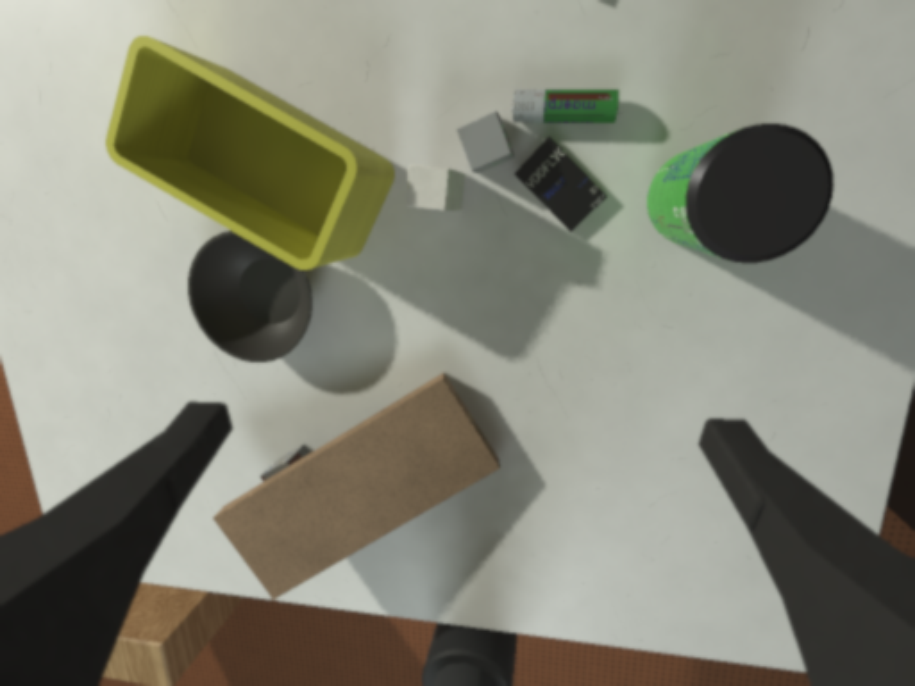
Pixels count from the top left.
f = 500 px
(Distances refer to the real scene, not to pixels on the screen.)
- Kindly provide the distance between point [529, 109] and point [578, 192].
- 7 cm
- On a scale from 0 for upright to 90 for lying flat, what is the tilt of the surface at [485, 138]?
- 90 deg
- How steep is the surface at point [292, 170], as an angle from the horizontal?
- 0 deg
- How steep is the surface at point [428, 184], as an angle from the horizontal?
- 0 deg
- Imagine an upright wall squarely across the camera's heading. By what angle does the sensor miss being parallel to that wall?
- 71 deg
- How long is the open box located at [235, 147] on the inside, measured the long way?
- 16 cm
